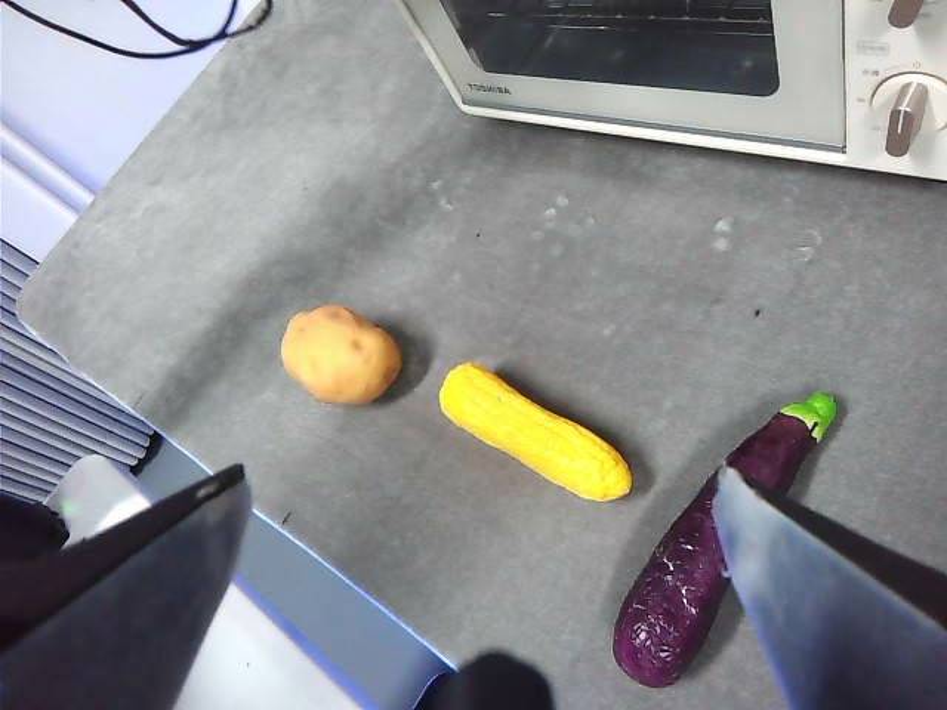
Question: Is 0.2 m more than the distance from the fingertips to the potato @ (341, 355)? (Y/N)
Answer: N

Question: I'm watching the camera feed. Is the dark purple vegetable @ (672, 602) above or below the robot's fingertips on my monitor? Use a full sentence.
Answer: The dark purple vegetable @ (672, 602) appears below the robot's fingertips in the photo.

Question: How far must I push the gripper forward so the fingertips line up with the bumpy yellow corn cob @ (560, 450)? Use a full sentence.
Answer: In the pointing direction, the distance still to close between the jaws and the bumpy yellow corn cob @ (560, 450) is 0.198 m.

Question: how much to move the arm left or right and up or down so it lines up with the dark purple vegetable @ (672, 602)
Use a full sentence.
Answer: Centering the claw on the dark purple vegetable @ (672, 602) means moving it 0.082 m right and 0.136 m down.

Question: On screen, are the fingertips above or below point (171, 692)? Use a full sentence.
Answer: In the picture, the fingertips are above point (171, 692).

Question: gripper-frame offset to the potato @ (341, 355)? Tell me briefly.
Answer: Move 0.093 m left, 0.086 m down and 0.287 m forward.

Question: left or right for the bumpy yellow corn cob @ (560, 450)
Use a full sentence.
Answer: Relative to the gripper, the bumpy yellow corn cob @ (560, 450) is on the right.

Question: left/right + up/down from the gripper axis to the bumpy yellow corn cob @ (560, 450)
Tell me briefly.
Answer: The gripper should go 0.041 m right and 0.106 m down.

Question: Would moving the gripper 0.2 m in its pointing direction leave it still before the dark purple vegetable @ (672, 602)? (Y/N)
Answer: N

